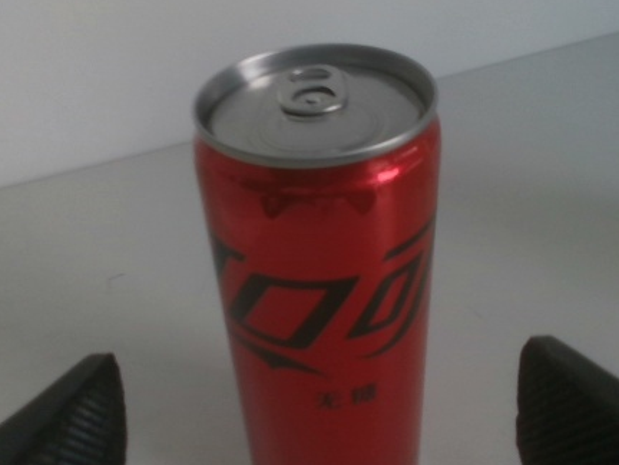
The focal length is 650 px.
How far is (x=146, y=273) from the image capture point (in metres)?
0.322

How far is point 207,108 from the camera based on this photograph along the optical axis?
0.183 meters

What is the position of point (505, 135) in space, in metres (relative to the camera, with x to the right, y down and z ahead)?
(0.120, -0.060, 0.401)

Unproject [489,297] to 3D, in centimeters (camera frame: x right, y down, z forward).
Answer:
(8.0, 2.9, 29.1)

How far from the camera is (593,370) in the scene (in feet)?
0.334

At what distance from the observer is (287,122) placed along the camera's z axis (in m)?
0.164

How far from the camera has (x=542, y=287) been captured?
0.294 m

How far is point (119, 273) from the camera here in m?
0.324

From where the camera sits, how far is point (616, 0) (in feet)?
1.583

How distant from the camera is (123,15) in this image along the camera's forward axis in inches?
14.37

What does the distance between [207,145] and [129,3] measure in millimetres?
248

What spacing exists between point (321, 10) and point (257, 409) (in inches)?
11.42

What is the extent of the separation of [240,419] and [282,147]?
13.9cm

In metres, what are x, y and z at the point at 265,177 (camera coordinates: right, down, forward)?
(-0.010, -0.012, 0.141)

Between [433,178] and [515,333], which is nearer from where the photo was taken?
[433,178]

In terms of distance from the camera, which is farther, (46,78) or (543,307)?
(46,78)

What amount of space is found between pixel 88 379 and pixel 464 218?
0.263 metres

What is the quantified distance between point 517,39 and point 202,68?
23.2 cm

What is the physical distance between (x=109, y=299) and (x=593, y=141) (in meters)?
0.288

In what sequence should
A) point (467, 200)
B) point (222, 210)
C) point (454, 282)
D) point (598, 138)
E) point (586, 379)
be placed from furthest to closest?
point (598, 138) > point (467, 200) > point (454, 282) > point (222, 210) > point (586, 379)

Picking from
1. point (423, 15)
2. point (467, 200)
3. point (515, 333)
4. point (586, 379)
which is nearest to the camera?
point (586, 379)

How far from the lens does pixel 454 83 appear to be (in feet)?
1.514

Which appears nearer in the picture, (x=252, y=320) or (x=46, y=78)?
(x=252, y=320)
